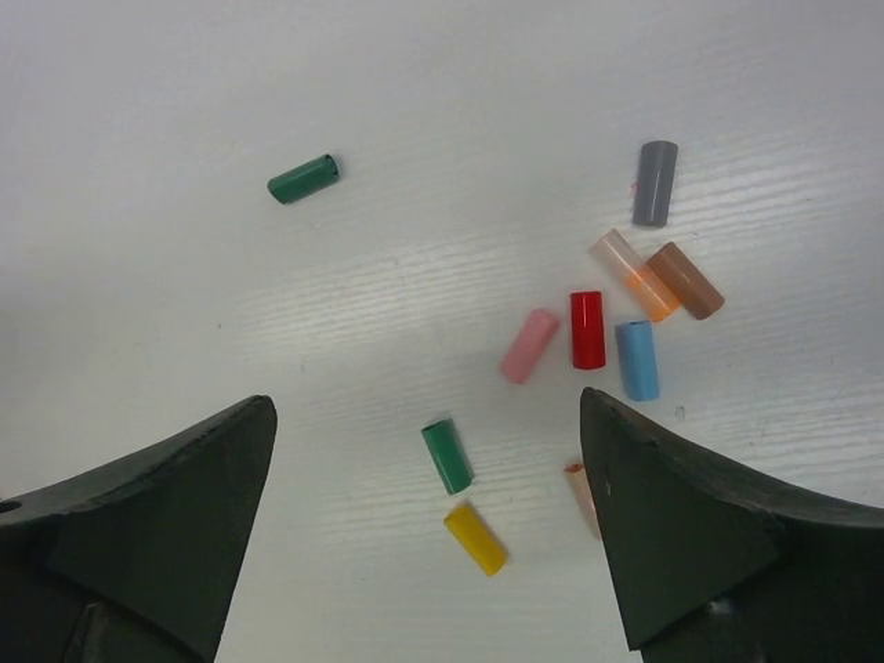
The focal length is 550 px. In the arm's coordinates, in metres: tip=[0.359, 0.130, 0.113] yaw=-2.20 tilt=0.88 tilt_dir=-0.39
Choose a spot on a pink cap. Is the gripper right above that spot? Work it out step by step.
Pink cap: at (539, 330)
Where the gripper would land: (491, 373)
Error right in the image ~ 0.021 m
Error up in the image ~ 0.018 m
Image right, in the arm's axes = (cos(yaw), sin(yaw)) = (cos(-2.20), sin(-2.20)) = (-0.589, -0.808)
Image up, in the arm's axes = (-sin(yaw), cos(yaw)) = (0.808, -0.589)
Move = error right * image right + error up * image up = 0.021 * (-0.589, -0.808) + 0.018 * (0.808, -0.589) = (0.002, -0.028) m
Target = tip + move = (0.359, 0.130) + (0.002, -0.028) = (0.361, 0.102) m
Length of the move = sqrt(0.002**2 + (-0.028)**2) = 0.028 m
Lined up (within 0.02 m)? 0.028 >= 0.02, so no
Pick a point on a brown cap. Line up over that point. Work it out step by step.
Brown cap: at (698, 296)
Where the gripper would land: (491, 373)
Error right in the image ~ 0.080 m
Error up in the image ~ 0.030 m
Image right, in the arm's axes = (cos(yaw), sin(yaw)) = (cos(-2.20), sin(-2.20)) = (-0.589, -0.808)
Image up, in the arm's axes = (-sin(yaw), cos(yaw)) = (0.808, -0.589)
Move = error right * image right + error up * image up = 0.080 * (-0.589, -0.808) + 0.030 * (0.808, -0.589) = (-0.023, -0.082) m
Target = tip + move = (0.359, 0.130) + (-0.023, -0.082) = (0.336, 0.048) m
Length of the move = sqrt((-0.023)**2 + (-0.082)**2) = 0.085 m
Lined up before moving (within 0.02 m)? 0.085 >= 0.02, so no
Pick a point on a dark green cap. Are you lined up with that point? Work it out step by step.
Dark green cap: at (318, 173)
Where the gripper would land: (491, 373)
Error right in the image ~ -0.072 m
Error up in the image ~ 0.087 m
Image right, in the arm's axes = (cos(yaw), sin(yaw)) = (cos(-2.20), sin(-2.20)) = (-0.589, -0.808)
Image up, in the arm's axes = (-sin(yaw), cos(yaw)) = (0.808, -0.589)
Move = error right * image right + error up * image up = -0.072 * (-0.589, -0.808) + 0.087 * (0.808, -0.589) = (0.113, 0.007) m
Target = tip + move = (0.359, 0.130) + (0.113, 0.007) = (0.472, 0.137) m
Length of the move = sqrt(0.113**2 + 0.007**2) = 0.113 m
Lined up (within 0.02 m)? 0.113 >= 0.02, so no
